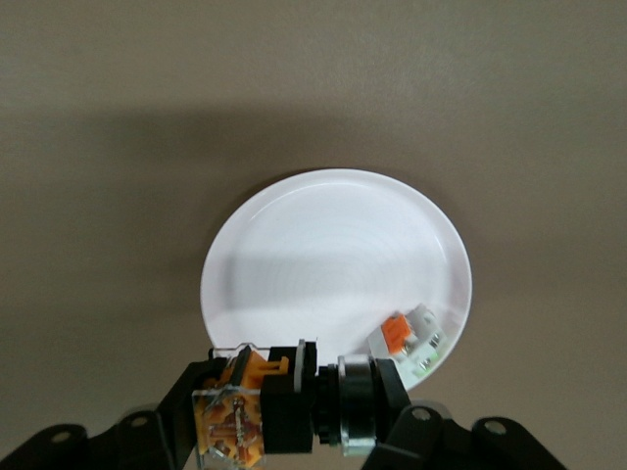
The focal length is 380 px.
more distant of the point at (246, 117) / the point at (226, 366) - the point at (246, 117)
distance from camera to the point at (473, 414) - 32.0 centimetres
the point at (130, 168) z-depth - 24.5 centimetres
nearer of the point at (257, 435) and the point at (121, 118) - the point at (257, 435)
depth to the point at (436, 333) - 25.1 centimetres
